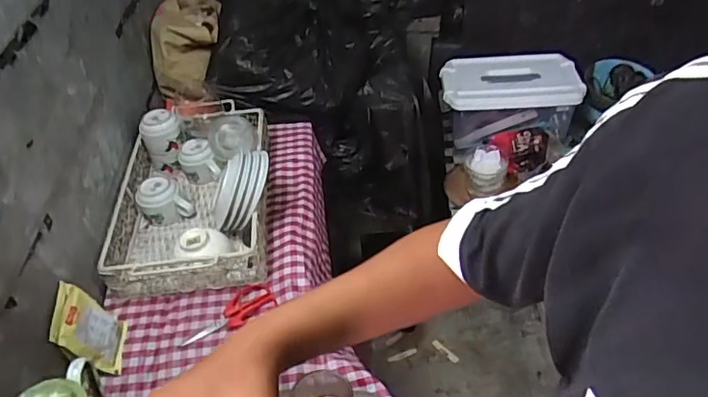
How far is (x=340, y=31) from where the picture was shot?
1377 mm

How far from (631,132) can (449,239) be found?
0.197m

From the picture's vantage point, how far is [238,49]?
1.153 m

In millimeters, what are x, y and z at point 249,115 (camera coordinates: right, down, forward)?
(-219, -174, 1123)

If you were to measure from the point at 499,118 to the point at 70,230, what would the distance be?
112.7 centimetres

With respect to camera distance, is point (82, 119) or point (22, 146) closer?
point (22, 146)

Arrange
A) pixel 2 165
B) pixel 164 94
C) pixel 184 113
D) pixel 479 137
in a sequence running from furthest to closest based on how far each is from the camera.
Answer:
pixel 479 137 → pixel 164 94 → pixel 184 113 → pixel 2 165

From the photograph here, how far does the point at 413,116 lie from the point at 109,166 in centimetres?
66.5

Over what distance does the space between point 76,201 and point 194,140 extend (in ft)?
0.888

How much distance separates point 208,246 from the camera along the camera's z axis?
892 mm

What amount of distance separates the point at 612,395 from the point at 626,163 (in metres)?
0.115

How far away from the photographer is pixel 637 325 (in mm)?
256

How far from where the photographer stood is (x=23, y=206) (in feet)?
2.310

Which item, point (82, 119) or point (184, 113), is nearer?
point (82, 119)

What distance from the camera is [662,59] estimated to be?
1528 millimetres

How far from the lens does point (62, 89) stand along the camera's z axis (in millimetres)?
821

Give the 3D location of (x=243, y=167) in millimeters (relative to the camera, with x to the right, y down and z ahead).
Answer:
(-191, -54, 931)

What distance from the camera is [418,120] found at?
1290 mm

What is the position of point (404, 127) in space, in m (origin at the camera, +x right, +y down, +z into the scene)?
(0.119, -0.167, 1.266)

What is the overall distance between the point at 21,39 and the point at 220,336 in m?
0.502

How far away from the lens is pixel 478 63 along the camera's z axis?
1.610 meters

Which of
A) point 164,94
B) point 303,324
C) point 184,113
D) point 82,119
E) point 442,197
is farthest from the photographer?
point 442,197

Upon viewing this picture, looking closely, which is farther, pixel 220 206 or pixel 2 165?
pixel 220 206
